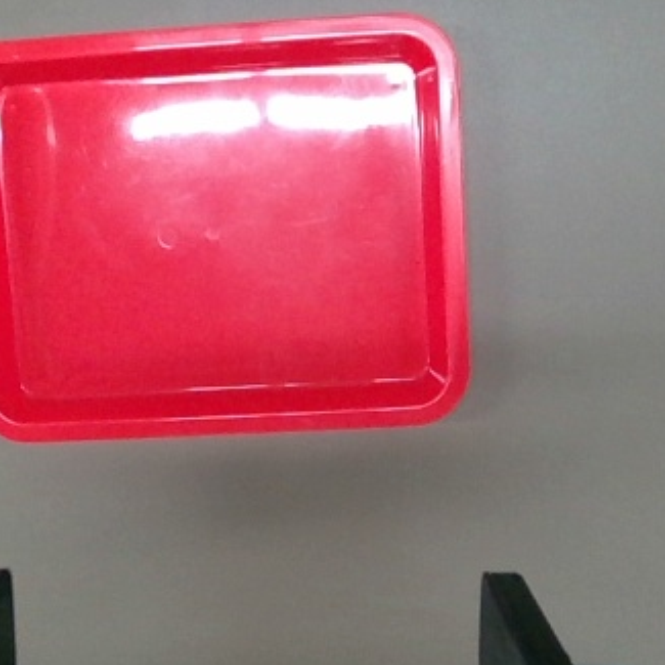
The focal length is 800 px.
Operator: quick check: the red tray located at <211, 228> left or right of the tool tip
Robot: Left
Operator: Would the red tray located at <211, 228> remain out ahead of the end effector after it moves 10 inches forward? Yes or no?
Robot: Yes
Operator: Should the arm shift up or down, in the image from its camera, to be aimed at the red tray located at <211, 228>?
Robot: Up
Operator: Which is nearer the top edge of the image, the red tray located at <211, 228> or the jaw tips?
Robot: The red tray located at <211, 228>
